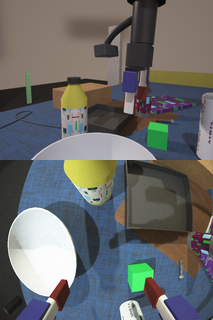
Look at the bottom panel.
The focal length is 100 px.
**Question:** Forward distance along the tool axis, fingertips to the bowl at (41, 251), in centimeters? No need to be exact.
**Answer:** The bowl at (41, 251) is 11 centimeters ahead.

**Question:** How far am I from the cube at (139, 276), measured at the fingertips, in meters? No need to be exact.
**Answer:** Around 0.09 meters, I'd say.

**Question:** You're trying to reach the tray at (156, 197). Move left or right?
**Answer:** Hmm, right.

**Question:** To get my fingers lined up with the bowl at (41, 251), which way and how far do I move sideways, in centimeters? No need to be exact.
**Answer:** About 15 centimeters to the left.

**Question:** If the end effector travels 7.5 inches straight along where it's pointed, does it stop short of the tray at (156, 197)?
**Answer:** No

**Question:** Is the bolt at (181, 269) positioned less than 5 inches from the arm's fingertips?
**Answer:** No

